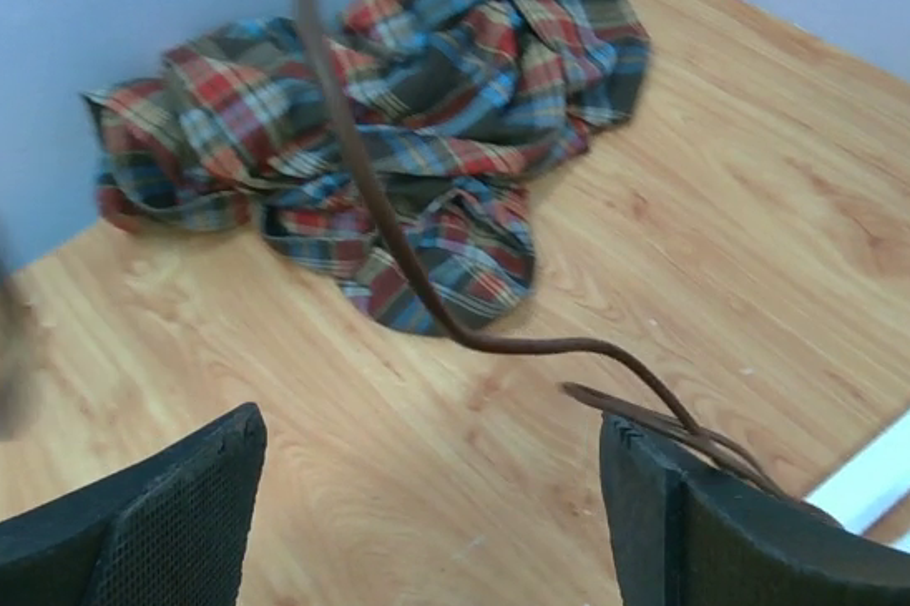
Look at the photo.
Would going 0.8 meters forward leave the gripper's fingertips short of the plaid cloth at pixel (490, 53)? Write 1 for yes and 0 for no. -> 0
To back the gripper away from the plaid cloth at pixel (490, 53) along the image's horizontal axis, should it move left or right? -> left
